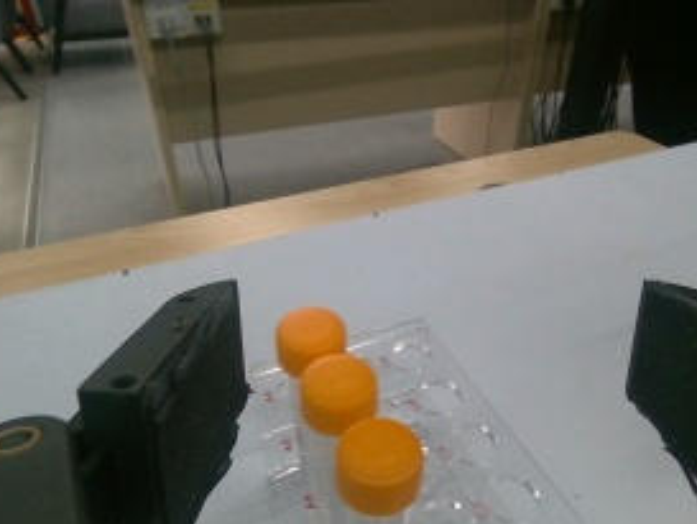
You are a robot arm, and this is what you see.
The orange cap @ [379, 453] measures 0.019 m across.
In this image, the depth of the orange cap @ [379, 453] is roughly 0.128 m.
